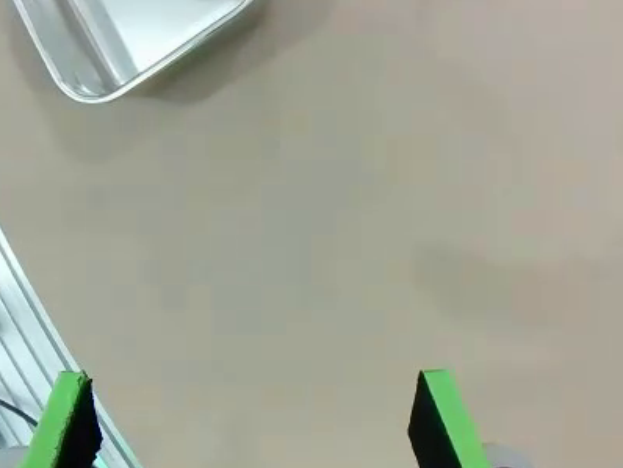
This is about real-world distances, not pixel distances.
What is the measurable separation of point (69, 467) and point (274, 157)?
0.779ft

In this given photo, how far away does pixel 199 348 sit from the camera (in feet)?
1.124

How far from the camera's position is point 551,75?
0.296 m

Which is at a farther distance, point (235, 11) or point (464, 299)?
point (464, 299)

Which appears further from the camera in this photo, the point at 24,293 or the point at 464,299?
the point at 24,293

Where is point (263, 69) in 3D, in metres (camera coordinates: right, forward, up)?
(-0.026, 0.314, 0.094)

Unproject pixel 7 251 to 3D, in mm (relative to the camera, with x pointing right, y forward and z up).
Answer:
(-306, 515, -17)

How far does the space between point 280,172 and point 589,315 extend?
0.203m

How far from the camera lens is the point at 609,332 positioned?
312mm

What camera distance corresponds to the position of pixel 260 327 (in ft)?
1.103

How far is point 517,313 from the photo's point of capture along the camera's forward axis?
317mm

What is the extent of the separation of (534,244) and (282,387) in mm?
173

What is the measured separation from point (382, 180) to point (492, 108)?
0.245ft

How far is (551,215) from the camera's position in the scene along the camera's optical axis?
12.10 inches

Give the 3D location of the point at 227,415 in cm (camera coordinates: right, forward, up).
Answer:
(-5.2, 34.7, -11.6)

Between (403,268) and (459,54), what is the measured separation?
126 millimetres

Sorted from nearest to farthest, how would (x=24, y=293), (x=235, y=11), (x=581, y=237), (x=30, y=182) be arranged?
1. (x=235, y=11)
2. (x=581, y=237)
3. (x=30, y=182)
4. (x=24, y=293)

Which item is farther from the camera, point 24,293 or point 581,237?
point 24,293

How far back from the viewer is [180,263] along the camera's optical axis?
1.104ft

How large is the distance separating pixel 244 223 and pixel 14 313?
0.341 m

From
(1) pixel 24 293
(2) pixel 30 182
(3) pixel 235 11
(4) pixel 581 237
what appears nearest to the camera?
(3) pixel 235 11

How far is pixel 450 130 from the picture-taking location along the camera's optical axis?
12.11 inches

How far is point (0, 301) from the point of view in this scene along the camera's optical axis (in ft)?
1.719
